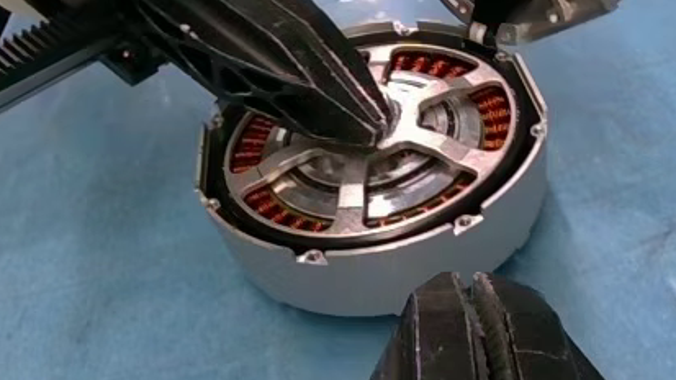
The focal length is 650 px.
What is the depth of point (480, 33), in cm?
17.6
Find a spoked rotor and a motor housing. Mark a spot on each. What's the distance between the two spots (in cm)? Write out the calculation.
Spoked rotor: at (369, 166), depth ~ 15.6 cm
Motor housing: at (385, 259), depth ~ 14.2 cm
Difference in the image plane ~ 2.2 cm
Depth difference = 15.6 - 14.2 = 1.4 cm
Straight-line distance = sqrt(difference in the image plane**2 + depth difference**2) = sqrt(2.2**2 + 1.4**2) = 2.6 cm
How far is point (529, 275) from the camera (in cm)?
17.4
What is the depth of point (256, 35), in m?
0.146
